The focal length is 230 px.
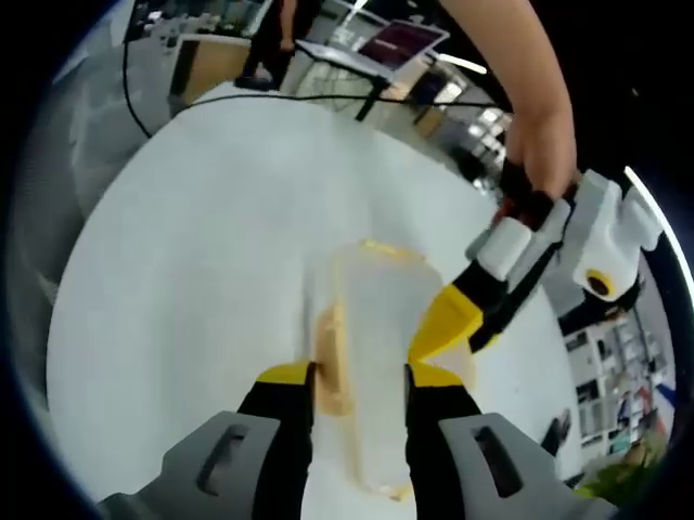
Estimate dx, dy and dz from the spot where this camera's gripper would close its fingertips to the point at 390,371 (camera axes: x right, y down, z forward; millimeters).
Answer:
(21, 47, 73)

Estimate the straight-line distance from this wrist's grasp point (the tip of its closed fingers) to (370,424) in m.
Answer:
0.087

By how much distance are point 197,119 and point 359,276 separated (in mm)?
368

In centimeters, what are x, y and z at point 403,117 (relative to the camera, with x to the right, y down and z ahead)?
(109.8, -339.6, 450.3)

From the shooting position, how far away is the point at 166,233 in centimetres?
15.9

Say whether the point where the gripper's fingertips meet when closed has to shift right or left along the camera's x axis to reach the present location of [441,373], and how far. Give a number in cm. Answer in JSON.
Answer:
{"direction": "right", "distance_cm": 2.8}

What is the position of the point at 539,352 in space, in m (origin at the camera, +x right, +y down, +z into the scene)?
(0.433, 0.211, 0.388)

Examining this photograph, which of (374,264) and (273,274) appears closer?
(273,274)

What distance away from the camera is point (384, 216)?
336 mm

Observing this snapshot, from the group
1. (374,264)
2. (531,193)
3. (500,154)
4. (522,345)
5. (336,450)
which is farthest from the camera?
(500,154)

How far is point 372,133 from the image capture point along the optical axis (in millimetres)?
552

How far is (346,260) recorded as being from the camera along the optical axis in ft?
0.823

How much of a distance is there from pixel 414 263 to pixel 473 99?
614.4cm

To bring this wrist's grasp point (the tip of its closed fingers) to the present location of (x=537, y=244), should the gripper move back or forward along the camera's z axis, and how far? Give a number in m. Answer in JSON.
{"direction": "back", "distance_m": 0.032}

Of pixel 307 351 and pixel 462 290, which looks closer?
pixel 462 290

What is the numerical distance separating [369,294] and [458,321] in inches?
5.24

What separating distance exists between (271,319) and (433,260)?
25.2cm

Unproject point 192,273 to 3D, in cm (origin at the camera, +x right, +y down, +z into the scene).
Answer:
(-13.7, 0.8, 15.8)

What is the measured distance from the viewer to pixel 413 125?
449.7 centimetres

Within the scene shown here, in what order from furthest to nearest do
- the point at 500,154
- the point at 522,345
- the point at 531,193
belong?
the point at 500,154 > the point at 522,345 > the point at 531,193

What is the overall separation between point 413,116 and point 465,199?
5627mm

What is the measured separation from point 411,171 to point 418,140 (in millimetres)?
4122

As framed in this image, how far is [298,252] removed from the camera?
22.5cm

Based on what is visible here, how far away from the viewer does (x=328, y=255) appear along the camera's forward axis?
242 mm

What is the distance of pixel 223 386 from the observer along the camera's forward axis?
127 millimetres

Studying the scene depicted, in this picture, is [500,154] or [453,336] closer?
[453,336]

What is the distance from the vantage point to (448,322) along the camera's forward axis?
0.116 metres
